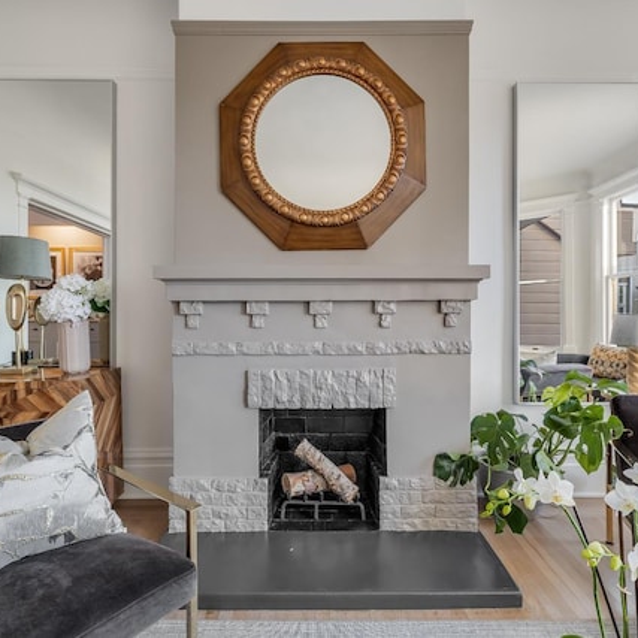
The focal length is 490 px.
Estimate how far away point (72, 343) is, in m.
2.732
